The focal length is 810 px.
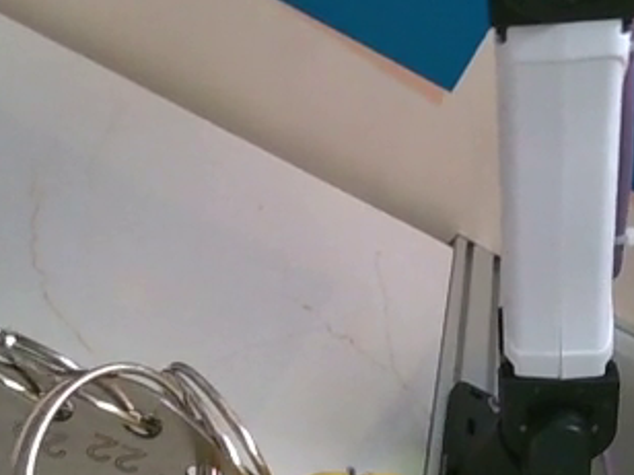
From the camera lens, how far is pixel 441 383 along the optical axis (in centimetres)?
60.8

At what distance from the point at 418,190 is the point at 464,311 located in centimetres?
13.8

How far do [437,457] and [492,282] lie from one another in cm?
24.5

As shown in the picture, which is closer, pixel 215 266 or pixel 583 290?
pixel 583 290

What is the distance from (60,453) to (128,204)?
0.761ft

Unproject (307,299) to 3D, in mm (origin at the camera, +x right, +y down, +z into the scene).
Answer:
(-7, 47, 620)

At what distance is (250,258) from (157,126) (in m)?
0.165

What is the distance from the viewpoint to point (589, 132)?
0.349 metres

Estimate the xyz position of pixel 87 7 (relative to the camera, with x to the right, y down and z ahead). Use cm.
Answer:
(-21.3, -21.4, 75.3)

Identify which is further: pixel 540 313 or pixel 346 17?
pixel 346 17

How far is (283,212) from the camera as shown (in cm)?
69.3

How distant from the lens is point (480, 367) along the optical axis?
643 millimetres

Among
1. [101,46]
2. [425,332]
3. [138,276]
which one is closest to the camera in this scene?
[138,276]

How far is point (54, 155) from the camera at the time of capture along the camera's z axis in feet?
2.033

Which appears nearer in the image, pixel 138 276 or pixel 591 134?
pixel 591 134

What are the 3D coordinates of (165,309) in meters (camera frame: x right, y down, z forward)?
(-0.101, 0.048, 0.548)

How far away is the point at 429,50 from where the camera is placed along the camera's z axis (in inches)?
27.76

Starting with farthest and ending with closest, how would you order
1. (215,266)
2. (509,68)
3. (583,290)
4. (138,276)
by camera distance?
(215,266) → (138,276) → (583,290) → (509,68)

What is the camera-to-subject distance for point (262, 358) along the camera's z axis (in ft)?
1.810

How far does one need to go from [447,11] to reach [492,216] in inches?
8.08

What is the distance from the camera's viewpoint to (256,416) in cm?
51.1

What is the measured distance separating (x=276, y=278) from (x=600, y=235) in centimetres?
29.5

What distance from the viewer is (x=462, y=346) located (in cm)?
65.5
